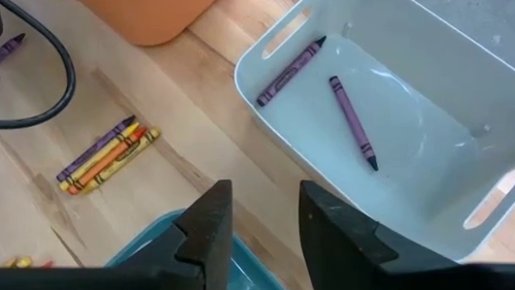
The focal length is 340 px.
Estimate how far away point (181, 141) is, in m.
0.316
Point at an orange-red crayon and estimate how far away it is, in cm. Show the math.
Location: (80, 184)
Edges: (70, 192), (145, 128)
Size in pixels = √((145 − 70)² + (192 − 128)²) = 99 px
Physical size ≈ 9.0 cm
Depth = focal length × physical size / size in pixels = 340 × 9.0 / 99 = 30.9 cm
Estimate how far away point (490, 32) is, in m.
1.190
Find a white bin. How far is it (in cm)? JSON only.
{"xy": [465, 123], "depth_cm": 28.6}
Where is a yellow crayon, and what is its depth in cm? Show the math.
Location: (151, 135)
Edges: (85, 192), (158, 130)
Size in pixels = √((158 − 85)² + (192 − 130)²) = 96 px
Physical size ≈ 8.8 cm
Depth = focal length × physical size / size in pixels = 340 × 8.8 / 96 = 31.2 cm
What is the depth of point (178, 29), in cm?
32.7
